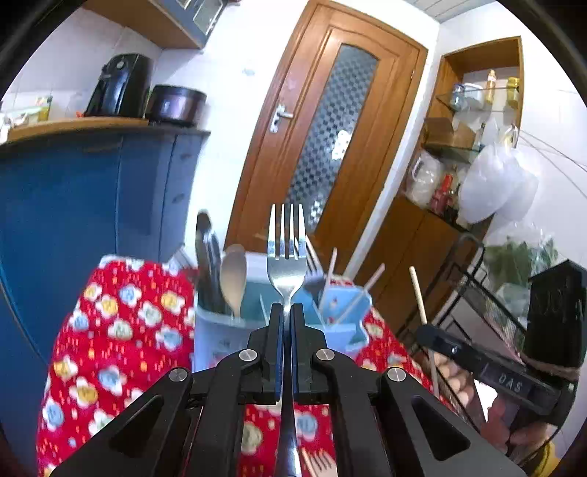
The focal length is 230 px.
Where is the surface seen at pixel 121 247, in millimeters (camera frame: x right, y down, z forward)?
(-608, -15, 663)

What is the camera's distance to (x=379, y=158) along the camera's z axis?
1274 millimetres

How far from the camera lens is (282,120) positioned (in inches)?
45.66

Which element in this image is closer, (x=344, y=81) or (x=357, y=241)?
(x=344, y=81)

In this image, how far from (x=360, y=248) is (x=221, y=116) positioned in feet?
4.136

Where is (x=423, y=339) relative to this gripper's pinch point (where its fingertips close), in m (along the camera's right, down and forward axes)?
(0.115, 0.040, 0.028)

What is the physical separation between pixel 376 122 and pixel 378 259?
0.853 metres

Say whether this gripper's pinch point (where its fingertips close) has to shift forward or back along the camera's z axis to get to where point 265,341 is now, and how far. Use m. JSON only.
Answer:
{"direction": "back", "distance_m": 0.040}

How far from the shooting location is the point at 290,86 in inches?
41.84

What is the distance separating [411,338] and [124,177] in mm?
955

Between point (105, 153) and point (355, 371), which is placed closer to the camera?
point (355, 371)

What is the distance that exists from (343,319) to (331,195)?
1.213m

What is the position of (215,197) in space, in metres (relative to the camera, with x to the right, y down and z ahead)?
(-0.467, -0.344, 1.362)

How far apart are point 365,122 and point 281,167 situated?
0.600m

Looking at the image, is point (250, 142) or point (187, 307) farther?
point (250, 142)

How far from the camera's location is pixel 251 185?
1.331 meters

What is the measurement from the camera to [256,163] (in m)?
1.271

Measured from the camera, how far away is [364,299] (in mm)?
262

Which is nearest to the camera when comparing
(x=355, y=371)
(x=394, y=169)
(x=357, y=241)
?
(x=355, y=371)

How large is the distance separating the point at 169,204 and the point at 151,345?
38.15 inches

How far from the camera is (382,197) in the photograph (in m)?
1.390

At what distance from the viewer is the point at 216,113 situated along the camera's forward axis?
1.115 m

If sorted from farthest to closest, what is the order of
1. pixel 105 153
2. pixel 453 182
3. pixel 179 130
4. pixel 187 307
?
pixel 453 182, pixel 179 130, pixel 105 153, pixel 187 307

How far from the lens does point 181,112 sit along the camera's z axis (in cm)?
85.4

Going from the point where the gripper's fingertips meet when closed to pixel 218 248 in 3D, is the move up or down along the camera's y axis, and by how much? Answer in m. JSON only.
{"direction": "up", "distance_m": 0.038}

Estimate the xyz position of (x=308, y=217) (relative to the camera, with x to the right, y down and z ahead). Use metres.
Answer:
(0.124, -0.224, 1.452)

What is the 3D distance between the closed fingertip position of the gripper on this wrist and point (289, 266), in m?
0.027
